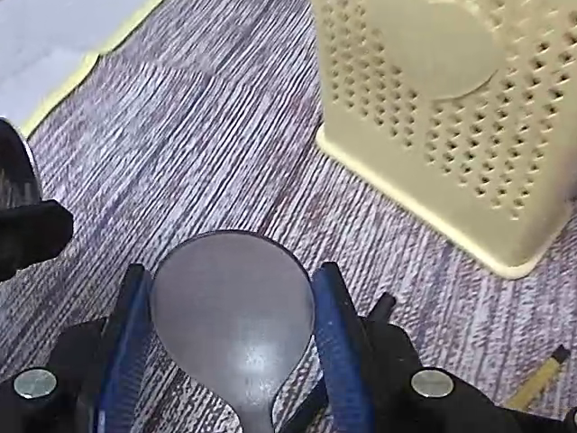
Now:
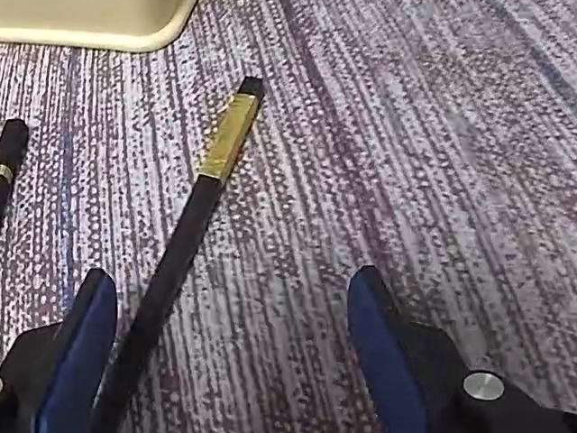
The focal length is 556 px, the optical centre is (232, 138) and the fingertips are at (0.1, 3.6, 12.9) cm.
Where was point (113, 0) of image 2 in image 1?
[499, 234]
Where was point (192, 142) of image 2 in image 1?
[504, 377]
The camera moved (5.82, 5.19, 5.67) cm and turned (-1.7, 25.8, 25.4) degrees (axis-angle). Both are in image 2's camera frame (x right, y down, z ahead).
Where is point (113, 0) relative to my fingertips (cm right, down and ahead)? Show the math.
In image 1: (499, 234)
Lens distortion: noticeable, but triangulation still works here
Without the rotation = (499, 234) rotated by (1.7, -25.8, -25.4) degrees = (247, 149)
Disparity in y = 149 - 0 = 149 px
Pixels from centre = 149 - 138 = 11 px
Depth = (focal length * move down - pixels from centre * move ahead) / disparity = (556 * 5.19 - 11 * 5.67) / 149 = (2885.64 - 62.37) / 149 = 2823.27 / 149 = 18.9 cm
Right of the camera: about -4.2 cm
Down from the camera: about -4.9 cm
Offset = (right, down, depth) - fingertips = (-4.2, -4.9, 18.9) - (0.1, 3.6, 12.9) = (-4.3, -8.5, 6.0) cm
Is that point where the fingertips would close? no
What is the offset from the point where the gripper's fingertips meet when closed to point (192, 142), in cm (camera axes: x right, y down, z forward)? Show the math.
In image 1: (504, 377)
Lens distortion: too large to triangulate
Estimated depth: about 16.9 cm
Right of the camera = (x - centre x) * depth / focal length = (192 - 232) * 16.9 / 556 = -1.2 cm
Down from the camera = (y - centre y) * depth / focal length = (142 - 138) * 16.9 / 556 = 0.1 cm
Offset = (right, down, depth) - fingertips = (-1.2, 0.1, 16.9) - (0.1, 3.6, 12.9) = (-1.3, -3.5, 4.0) cm
Is that point where the fingertips would close? no
